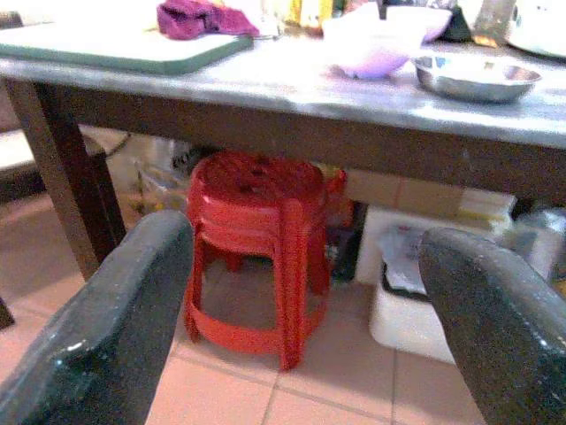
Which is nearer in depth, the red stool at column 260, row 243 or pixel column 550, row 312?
Pixel column 550, row 312
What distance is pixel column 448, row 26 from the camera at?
About 83.0 centimetres
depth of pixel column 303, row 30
About 85.2 centimetres
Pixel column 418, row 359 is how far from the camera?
About 99.6 centimetres
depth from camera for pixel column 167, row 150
About 104.3 centimetres
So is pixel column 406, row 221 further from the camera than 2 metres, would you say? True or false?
False
